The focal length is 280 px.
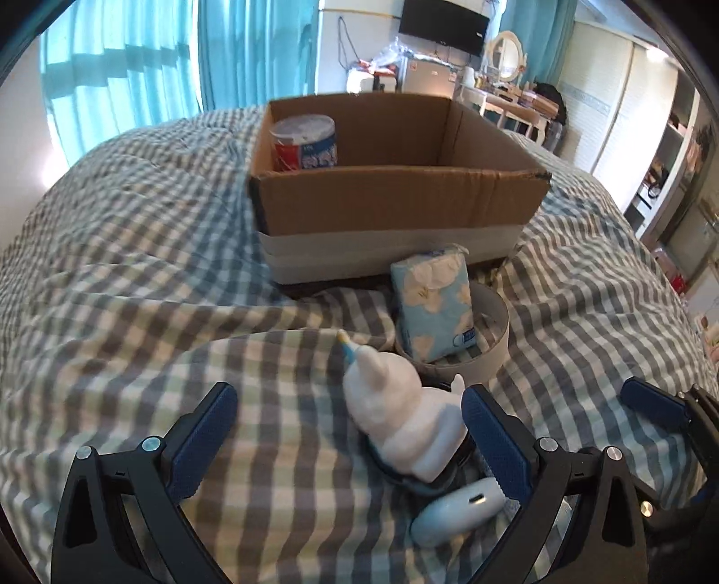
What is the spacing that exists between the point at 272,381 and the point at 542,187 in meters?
0.225

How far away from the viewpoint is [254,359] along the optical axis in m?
0.136

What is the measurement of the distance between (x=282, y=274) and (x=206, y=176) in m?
0.215

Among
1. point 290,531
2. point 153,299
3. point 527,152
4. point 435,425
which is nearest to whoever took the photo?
point 290,531

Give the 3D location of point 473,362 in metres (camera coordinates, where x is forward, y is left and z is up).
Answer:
(0.143, -0.070, -0.031)

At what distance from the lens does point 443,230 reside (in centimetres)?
17.6

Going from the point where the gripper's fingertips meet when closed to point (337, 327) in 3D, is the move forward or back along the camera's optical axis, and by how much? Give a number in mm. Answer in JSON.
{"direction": "forward", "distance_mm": 60}

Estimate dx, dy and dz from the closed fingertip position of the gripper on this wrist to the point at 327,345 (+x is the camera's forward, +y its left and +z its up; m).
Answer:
(0.019, 0.011, 0.014)

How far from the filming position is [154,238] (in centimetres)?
17.8

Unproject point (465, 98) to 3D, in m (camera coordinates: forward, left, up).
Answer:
(1.579, -0.926, 1.668)

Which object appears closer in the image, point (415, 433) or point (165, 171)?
point (415, 433)

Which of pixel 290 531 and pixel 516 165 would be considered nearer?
pixel 290 531

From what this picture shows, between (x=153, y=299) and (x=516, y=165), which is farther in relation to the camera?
(x=516, y=165)

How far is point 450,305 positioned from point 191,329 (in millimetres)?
162

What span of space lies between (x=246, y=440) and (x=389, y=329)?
110mm

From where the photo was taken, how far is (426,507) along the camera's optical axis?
104 millimetres

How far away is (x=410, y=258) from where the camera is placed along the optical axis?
0.182 meters

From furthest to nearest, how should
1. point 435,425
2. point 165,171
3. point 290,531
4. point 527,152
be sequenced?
point 165,171 > point 527,152 > point 435,425 > point 290,531

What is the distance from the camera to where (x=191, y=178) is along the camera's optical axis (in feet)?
0.867

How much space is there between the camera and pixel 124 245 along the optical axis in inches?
6.11

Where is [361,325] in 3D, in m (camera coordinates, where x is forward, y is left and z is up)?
(0.183, -0.008, -0.012)

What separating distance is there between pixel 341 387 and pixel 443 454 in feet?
0.217

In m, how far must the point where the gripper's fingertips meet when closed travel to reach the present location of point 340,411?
0.019

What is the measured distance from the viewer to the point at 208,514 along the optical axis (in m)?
0.069

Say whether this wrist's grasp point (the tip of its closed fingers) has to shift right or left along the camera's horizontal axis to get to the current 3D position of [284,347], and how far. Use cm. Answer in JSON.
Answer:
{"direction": "left", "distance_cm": 3.4}

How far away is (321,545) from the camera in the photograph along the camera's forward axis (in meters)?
0.084

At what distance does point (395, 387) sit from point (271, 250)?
115 millimetres
